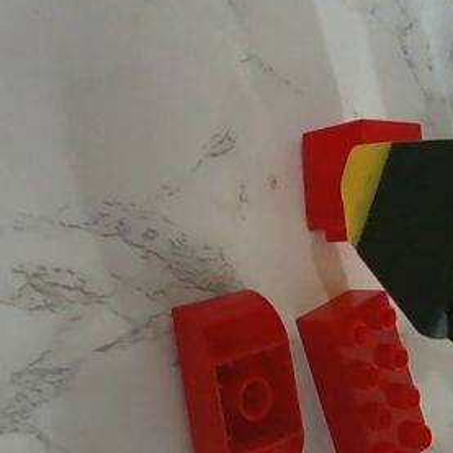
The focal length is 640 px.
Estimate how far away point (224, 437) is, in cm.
19.3
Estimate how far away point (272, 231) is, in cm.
24.2
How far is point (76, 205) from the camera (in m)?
0.20
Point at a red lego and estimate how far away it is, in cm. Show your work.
Position in the image: (233, 339)
Endpoints: (187, 402), (295, 385)
Apparent span = √((295 - 187)² + (402 - 385)²) = 109 px
Physical span ≈ 3.6 cm
Distance from the camera = focal length × physical span / apparent span = 640 × 3.6 / 109 = 21.1 cm
